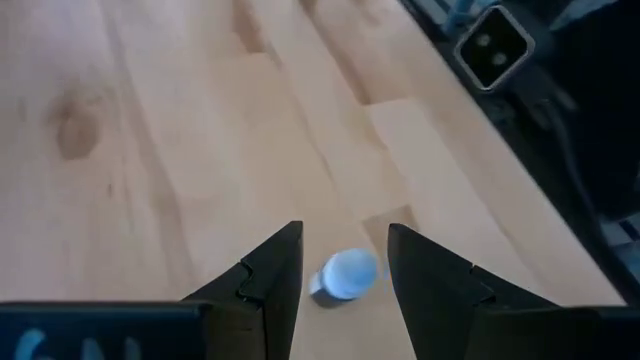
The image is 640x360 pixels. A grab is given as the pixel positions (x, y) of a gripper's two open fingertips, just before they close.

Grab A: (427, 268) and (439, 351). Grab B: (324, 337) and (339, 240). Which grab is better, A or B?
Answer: B

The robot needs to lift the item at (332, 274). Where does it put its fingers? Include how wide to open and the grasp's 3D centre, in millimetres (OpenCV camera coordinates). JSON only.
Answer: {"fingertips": [[309, 247], [360, 325]], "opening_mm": 39, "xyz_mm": [5, 45, 141]}

